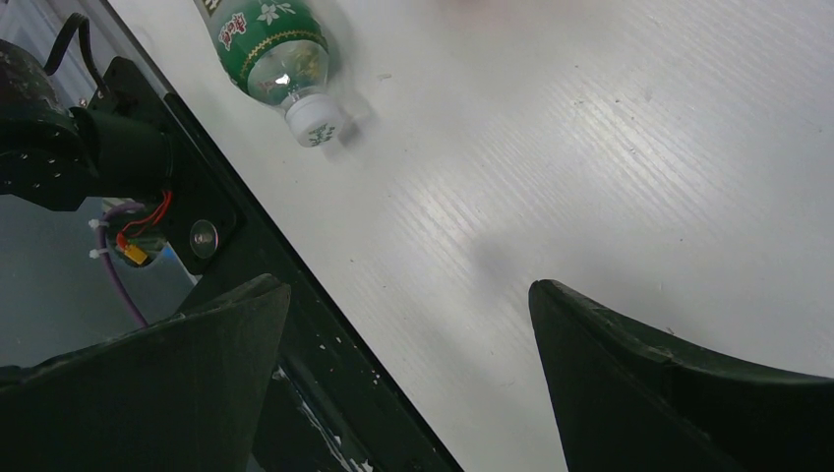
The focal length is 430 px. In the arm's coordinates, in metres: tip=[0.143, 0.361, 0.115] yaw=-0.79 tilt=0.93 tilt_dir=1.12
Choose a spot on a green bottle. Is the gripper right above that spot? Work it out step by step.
Green bottle: at (270, 43)
Where the gripper would land: (484, 263)
Gap right in the image: about -0.106 m
Gap up in the image: about 0.122 m
Image right, in the arm's axes = (cos(yaw), sin(yaw)) = (cos(-0.79), sin(-0.79)) = (0.704, -0.710)
Image up, in the arm's axes = (-sin(yaw), cos(yaw)) = (0.710, 0.704)
Move = gap right * image right + gap up * image up = -0.106 * (0.704, -0.710) + 0.122 * (0.710, 0.704) = (0.012, 0.161) m
Target = tip + move = (0.143, 0.361) + (0.012, 0.161) = (0.155, 0.522) m
Length of the move = sqrt(0.012^2 + 0.161^2) = 0.161 m
Lined up (within 0.02 m)? 0.161 >= 0.02, so no
